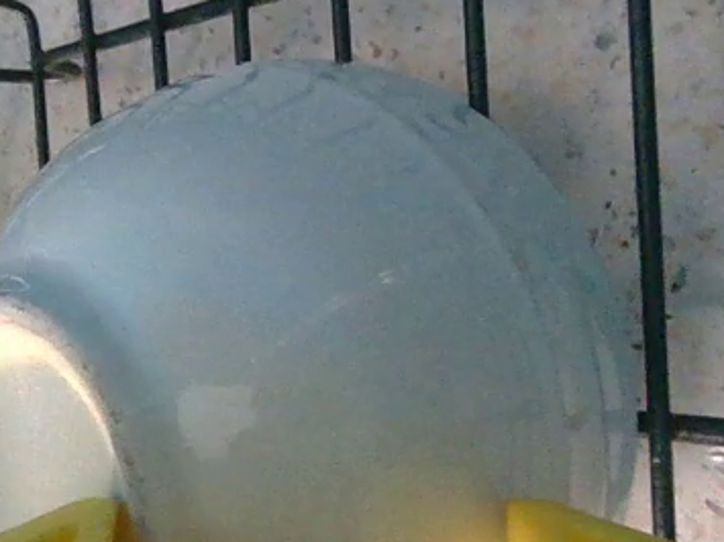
Prompt: From the camera, how far is the bowl at pixel x=290, y=343? Answer in inches. Tell me briefly.
Response: Its depth is about 3 inches.

Prompt: Taking depth into account, what's the distance between the spot at pixel x=555, y=47 and the spot at pixel x=547, y=524? Answer in inches. Tell me briefly.
Response: Approximately 4 inches.

Prompt: Would the spot at pixel x=688, y=294 be more than 2 inches from the camera in this shot?
Response: Yes.

Prompt: Need the closer of the spot at pixel x=17, y=178 and the spot at pixel x=547, y=524 to the camera. Tell me briefly.
Response: The spot at pixel x=547, y=524 is closer to the camera.

Prompt: How far into the scene is the spot at pixel x=257, y=329, counting from the camera? Answer in inches. Tell me briefly.
Response: The camera is 3 inches from the spot at pixel x=257, y=329.

